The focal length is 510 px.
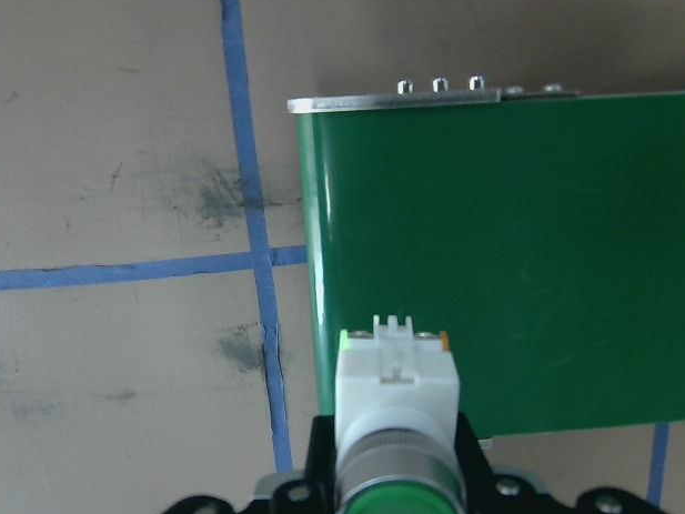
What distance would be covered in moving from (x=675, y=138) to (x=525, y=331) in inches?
3.97

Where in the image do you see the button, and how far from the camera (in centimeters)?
(394, 399), 12.7 centimeters

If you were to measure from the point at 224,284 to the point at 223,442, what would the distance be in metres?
0.10

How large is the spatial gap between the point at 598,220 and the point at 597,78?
3.81 inches

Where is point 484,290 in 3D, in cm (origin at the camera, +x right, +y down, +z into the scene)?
(6.2, 1.4, 22.2)

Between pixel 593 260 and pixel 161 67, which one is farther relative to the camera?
pixel 161 67

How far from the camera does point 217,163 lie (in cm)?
27.2

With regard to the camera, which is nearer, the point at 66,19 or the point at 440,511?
the point at 440,511

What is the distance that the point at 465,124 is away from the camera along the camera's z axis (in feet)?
0.67

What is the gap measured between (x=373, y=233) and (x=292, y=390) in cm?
13.7

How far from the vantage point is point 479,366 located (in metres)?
0.23

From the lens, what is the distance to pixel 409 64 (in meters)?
0.26

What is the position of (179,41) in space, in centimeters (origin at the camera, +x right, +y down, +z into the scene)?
(-8.1, -10.7, 25.6)

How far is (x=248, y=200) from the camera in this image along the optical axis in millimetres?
277

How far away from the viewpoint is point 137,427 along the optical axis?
0.31 m

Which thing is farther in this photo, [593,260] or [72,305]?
[72,305]

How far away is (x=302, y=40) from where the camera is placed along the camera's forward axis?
0.845 feet

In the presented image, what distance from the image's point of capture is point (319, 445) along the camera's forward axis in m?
0.14
